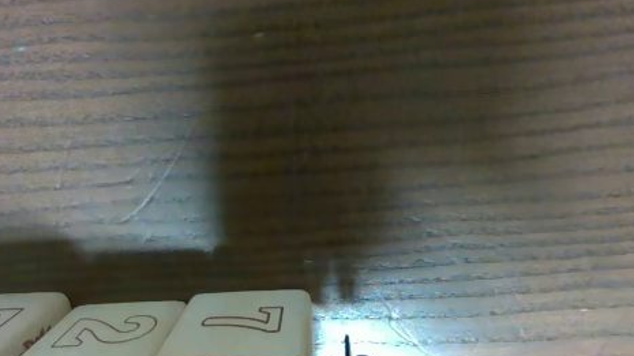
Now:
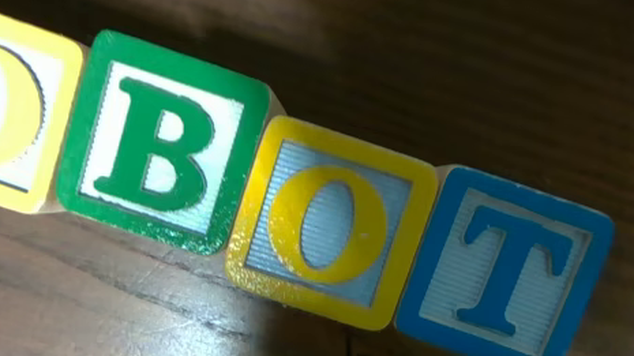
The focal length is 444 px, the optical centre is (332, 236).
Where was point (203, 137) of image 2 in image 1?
out of view
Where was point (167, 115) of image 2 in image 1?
out of view
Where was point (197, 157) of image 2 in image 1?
out of view
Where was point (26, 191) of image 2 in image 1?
out of view
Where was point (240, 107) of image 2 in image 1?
out of view
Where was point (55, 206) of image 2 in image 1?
out of view
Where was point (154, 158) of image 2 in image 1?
out of view
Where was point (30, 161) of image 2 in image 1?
out of view
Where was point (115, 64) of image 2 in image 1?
out of view
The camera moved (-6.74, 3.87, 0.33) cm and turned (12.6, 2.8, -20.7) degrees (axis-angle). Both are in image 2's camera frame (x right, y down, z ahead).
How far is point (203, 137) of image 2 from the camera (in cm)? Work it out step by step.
In image 1: out of view, so can't triangulate
Depth by eye ≈ 7.1 cm
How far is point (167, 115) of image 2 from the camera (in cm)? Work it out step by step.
In image 1: out of view, so can't triangulate
Depth by eye ≈ 7.1 cm
